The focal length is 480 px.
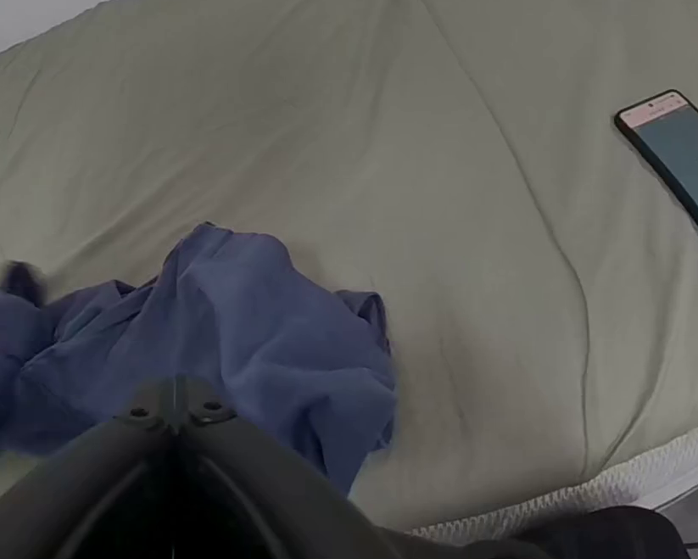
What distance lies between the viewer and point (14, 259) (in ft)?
1.290

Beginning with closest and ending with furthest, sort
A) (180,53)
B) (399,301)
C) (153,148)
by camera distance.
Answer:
1. (399,301)
2. (153,148)
3. (180,53)

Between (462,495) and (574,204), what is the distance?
199 millimetres

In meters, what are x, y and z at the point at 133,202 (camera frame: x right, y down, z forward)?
(-0.197, -0.069, 0.409)

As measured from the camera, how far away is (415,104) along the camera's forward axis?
1.351ft

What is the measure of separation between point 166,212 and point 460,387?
280 millimetres

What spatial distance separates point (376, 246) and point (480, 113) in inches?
6.08

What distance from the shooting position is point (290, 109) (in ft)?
1.456

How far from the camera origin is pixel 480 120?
1.261ft

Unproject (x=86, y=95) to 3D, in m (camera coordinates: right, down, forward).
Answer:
(-0.366, -0.260, 0.573)

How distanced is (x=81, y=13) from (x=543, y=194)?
44.02 inches

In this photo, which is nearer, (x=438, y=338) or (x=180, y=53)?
(x=438, y=338)

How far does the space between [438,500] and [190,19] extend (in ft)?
2.393

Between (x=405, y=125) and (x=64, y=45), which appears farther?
(x=64, y=45)

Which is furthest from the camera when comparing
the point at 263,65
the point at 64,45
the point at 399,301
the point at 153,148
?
the point at 64,45

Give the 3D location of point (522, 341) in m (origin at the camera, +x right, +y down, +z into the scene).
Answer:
(0.102, 0.038, 0.279)

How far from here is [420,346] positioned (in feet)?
0.954

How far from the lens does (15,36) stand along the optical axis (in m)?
0.974

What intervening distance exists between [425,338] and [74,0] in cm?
124.8

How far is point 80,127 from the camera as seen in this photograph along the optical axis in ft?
1.702

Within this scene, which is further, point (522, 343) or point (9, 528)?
point (522, 343)

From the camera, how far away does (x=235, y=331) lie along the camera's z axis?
20.8 centimetres

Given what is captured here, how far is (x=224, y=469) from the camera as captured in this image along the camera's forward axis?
7.9 centimetres
